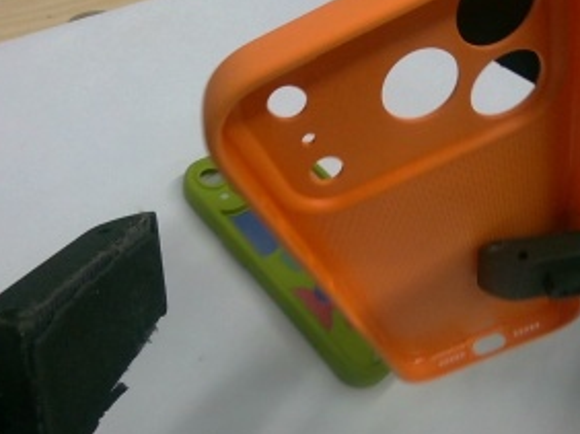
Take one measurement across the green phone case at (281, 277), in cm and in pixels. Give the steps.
Real span: about 14.2 cm
Opposite edges: (189, 170), (373, 383)
Span in the image = sqrt((373 - 189)^2 + (383 - 170)^2) = 281 px
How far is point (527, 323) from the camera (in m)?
0.163
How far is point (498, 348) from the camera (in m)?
0.165
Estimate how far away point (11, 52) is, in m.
0.279
